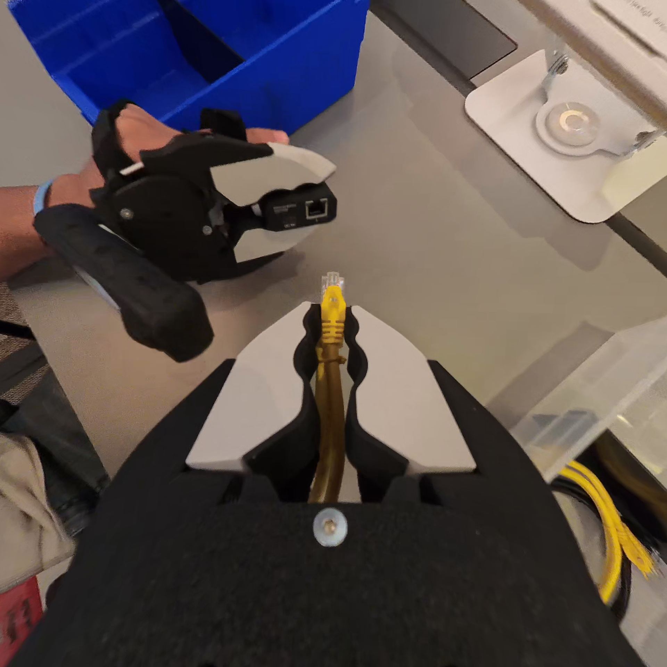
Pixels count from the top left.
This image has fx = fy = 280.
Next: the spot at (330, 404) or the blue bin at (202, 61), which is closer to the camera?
the spot at (330, 404)

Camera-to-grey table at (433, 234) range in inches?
12.6 inches

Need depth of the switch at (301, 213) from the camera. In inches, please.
7.9 inches

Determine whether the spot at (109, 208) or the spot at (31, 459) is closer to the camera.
the spot at (109, 208)

